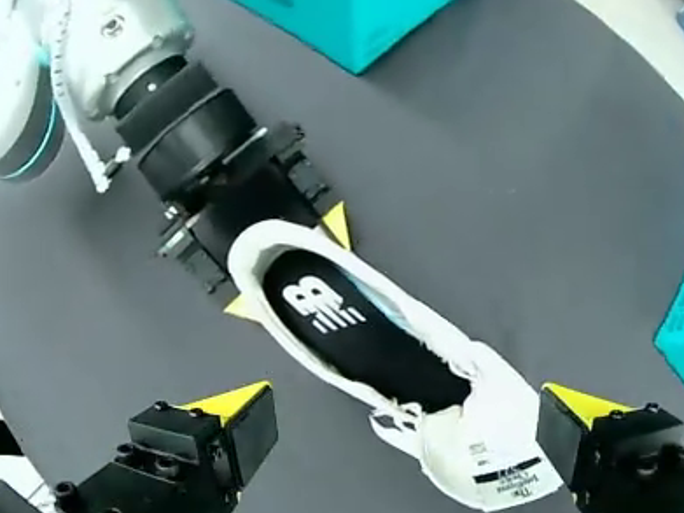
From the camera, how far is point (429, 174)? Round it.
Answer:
0.32 m
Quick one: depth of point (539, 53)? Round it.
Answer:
0.33 m
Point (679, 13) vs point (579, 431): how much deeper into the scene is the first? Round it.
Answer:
1.04 m
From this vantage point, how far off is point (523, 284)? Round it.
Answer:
0.30 m
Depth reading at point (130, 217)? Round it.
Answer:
0.34 m
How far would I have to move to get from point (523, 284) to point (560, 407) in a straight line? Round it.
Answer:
0.23 m
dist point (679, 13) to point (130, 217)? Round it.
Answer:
2.73 m
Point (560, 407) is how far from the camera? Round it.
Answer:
0.09 m
